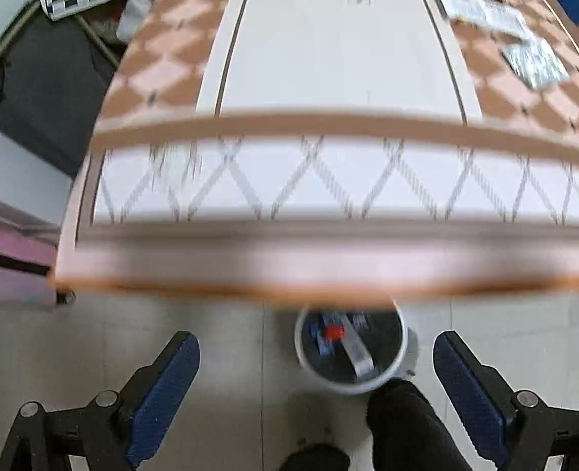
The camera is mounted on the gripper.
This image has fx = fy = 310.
> Depth check: is the surface at (204, 450) in front of the surface at (285, 104) from the camera's point of view? (yes/no)
no
> From the viewpoint of this shot, is the surface at (492, 328) under 2000 mm away? (yes/no)
yes
> which one is more distant the surface at (354, 152) or the surface at (431, 333)
the surface at (431, 333)
> How far away from the viewer does the surface at (429, 213) sit? Use millimetres. A rough figure will do.
221 mm
> If I'm looking through this camera, how far away is the surface at (518, 52)? Use millimetres. A rough figure will do.
258 mm
